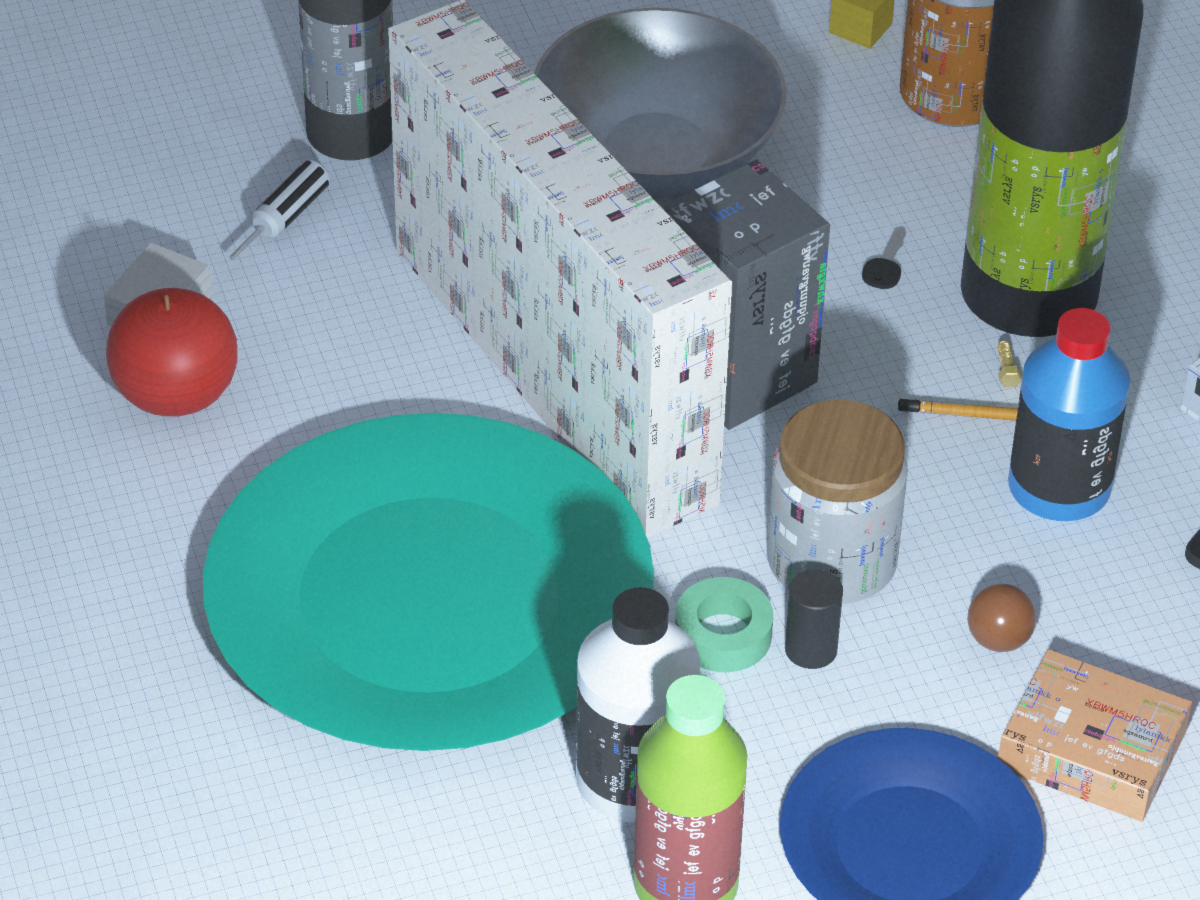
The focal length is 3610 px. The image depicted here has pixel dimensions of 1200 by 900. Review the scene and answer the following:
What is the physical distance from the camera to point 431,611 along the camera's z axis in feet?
6.882

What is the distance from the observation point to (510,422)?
220.9cm

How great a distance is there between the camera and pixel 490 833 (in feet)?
6.534

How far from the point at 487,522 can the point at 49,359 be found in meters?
0.308

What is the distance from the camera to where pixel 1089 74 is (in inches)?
83.18

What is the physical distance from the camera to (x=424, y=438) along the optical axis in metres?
2.177

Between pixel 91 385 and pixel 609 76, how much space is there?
16.61 inches

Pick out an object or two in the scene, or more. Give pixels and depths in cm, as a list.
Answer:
- box (559,265): 209.5 cm

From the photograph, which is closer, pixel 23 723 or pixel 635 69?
pixel 23 723

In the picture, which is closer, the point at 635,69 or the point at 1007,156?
the point at 1007,156

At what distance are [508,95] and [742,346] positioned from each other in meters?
0.205

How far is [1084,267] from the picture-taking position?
223.5 cm

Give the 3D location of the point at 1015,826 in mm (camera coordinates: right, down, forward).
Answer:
(229, 207, 1984)

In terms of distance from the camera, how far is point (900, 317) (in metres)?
2.278

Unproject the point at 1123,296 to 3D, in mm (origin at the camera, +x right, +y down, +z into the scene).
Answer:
(333, -98, 2294)

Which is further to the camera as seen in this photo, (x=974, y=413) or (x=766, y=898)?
(x=974, y=413)

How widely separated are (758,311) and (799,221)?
0.059 meters

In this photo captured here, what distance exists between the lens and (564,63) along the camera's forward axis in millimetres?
2382
